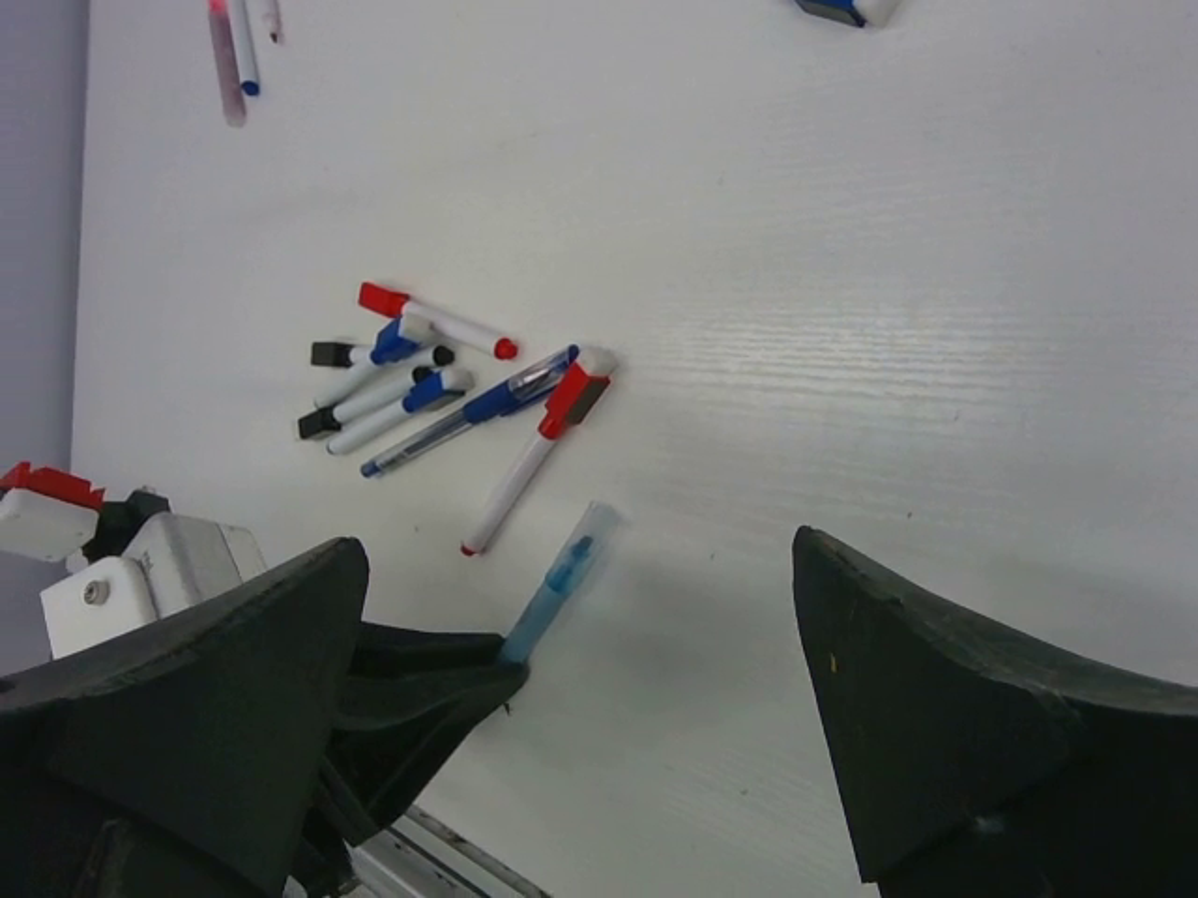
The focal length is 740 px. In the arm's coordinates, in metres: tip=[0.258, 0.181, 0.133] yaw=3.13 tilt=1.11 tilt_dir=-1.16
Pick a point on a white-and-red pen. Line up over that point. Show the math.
White-and-red pen: pixel (568, 406)
Spot straight below the gripper: (807, 534)
Error right in the picture ≈ -0.087 m
Error up in the picture ≈ 0.048 m
Picture right, in the arm's axes = (cos(yaw), sin(yaw)) = (cos(3.13), sin(3.13)) = (-1.000, 0.012)
Picture up, in the arm's axes = (-sin(yaw), cos(yaw)) = (-0.012, -1.000)
Move = error right · picture right + error up · picture up = -0.087 · (-1.000, 0.012) + 0.048 · (-0.012, -1.000) = (0.086, -0.049) m
Goal = tip + move = (0.258, 0.181) + (0.086, -0.049) = (0.344, 0.132) m
Length of the move = √(0.086² + (-0.049)²) = 0.099 m
Lined up to begin with (within 0.02 m)? 0.099 ≥ 0.02, so no
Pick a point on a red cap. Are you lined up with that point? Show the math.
Red cap: pixel (384, 300)
Spot straight below the gripper: (807, 534)
Error right in the picture ≈ -0.200 m
Error up in the picture ≈ 0.111 m
Picture right, in the arm's axes = (cos(yaw), sin(yaw)) = (cos(3.13), sin(3.13)) = (-1.000, 0.012)
Picture up, in the arm's axes = (-sin(yaw), cos(yaw)) = (-0.012, -1.000)
Move = error right · picture right + error up · picture up = -0.200 · (-1.000, 0.012) + 0.111 · (-0.012, -1.000) = (0.199, -0.113) m
Goal = tip + move = (0.258, 0.181) + (0.199, -0.113) = (0.457, 0.068) m
Length of the move = √(0.199² + (-0.113)²) = 0.229 m
Lined up (within 0.02 m)? 0.229 ≥ 0.02, so no
